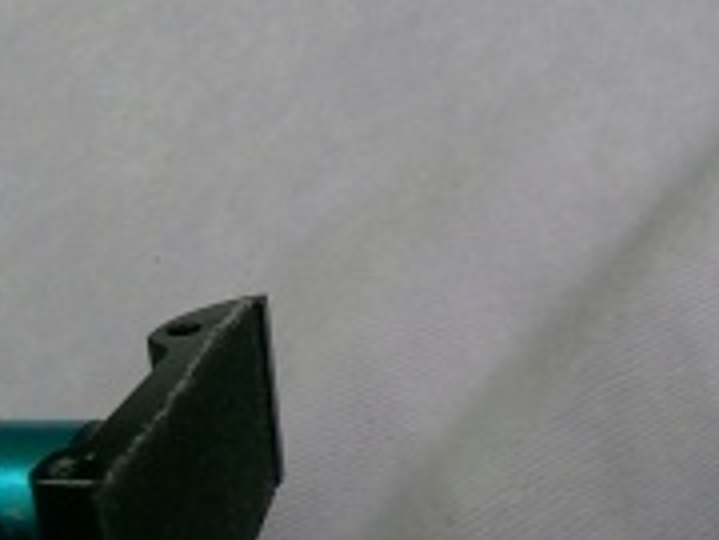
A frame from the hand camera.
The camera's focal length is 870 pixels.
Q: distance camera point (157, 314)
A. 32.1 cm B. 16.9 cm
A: B.
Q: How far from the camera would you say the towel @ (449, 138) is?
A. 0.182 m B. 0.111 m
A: A.
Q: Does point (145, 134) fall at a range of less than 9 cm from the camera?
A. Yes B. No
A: B.
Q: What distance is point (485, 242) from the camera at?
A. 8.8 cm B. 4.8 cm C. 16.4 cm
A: C.
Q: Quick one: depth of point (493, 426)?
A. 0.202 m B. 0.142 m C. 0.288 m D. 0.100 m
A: B.
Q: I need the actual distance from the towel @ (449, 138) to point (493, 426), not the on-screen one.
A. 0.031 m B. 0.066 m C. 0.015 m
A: B.
